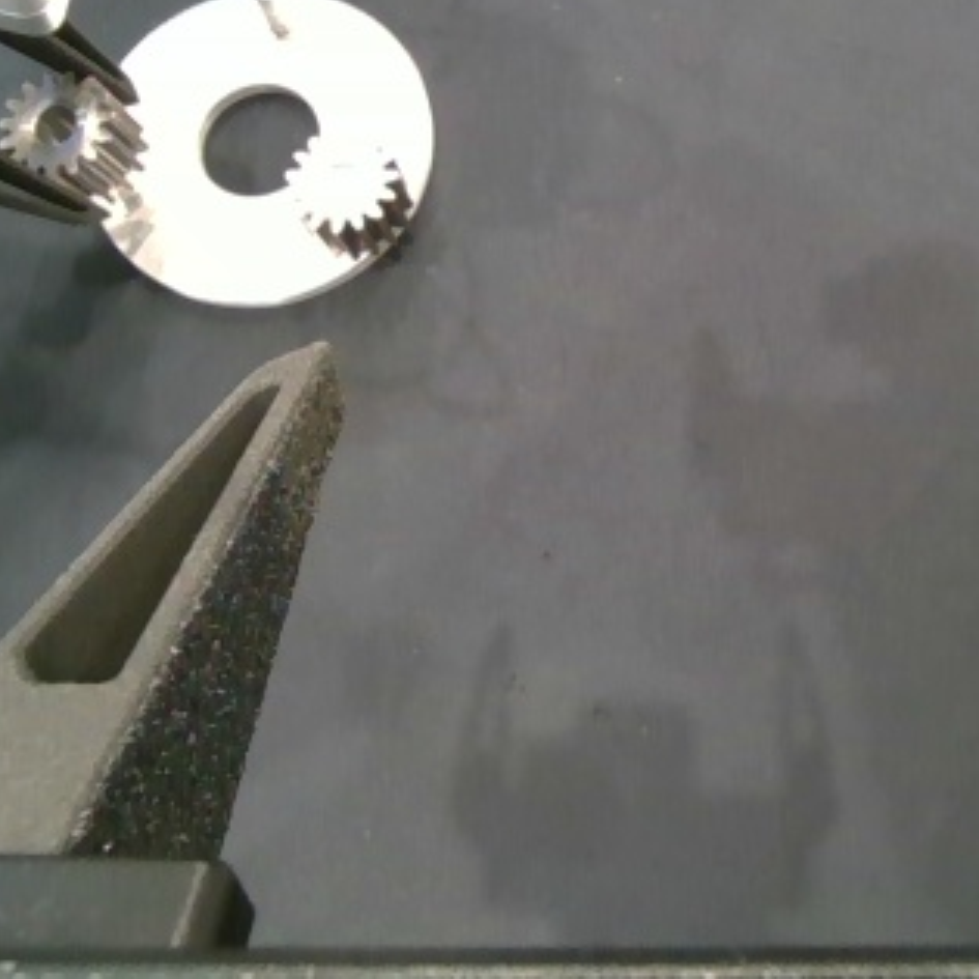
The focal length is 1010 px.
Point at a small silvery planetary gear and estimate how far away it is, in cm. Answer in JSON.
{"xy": [69, 125], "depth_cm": 35.8}
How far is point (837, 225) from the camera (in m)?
0.399
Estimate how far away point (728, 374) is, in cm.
38.5
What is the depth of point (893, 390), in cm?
38.3
